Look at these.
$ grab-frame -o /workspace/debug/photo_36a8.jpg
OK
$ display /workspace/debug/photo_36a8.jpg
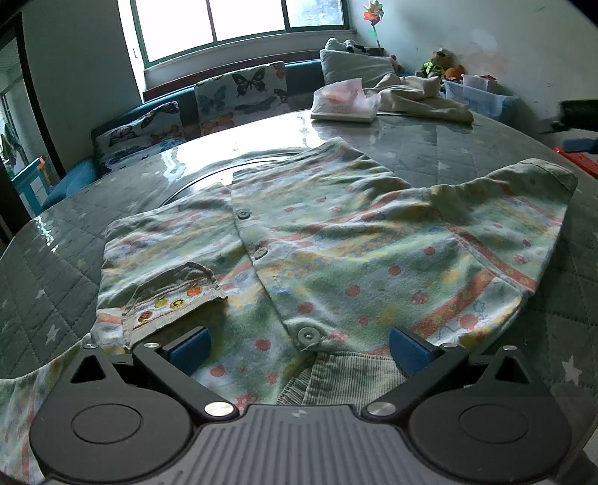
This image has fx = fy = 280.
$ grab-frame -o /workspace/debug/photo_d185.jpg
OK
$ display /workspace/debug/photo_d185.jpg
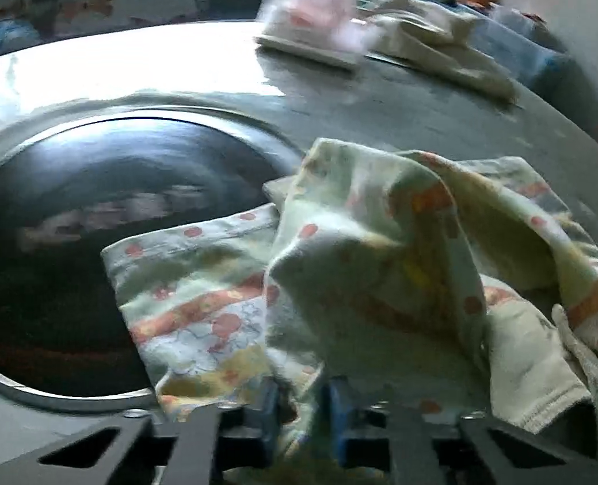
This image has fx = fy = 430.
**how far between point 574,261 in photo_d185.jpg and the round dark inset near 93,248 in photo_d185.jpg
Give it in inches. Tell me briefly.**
Just about 9.8 in.

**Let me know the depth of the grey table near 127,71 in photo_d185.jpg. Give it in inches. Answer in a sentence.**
I'd say 14.2 in.

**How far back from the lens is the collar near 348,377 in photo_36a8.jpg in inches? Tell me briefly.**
Around 5.3 in.

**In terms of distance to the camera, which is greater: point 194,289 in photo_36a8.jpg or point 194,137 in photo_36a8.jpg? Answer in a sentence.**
The more distant is point 194,137 in photo_36a8.jpg.

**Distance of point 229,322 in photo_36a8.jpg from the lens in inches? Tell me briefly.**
Roughly 6.6 in.

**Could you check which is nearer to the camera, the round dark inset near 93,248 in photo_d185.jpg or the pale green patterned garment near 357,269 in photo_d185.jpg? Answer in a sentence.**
The pale green patterned garment is nearer the lens.

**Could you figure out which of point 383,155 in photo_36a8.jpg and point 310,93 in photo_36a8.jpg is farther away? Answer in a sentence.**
Point 310,93 in photo_36a8.jpg is more distant.

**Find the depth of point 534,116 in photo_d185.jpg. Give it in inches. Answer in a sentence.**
I'd say 18.3 in.

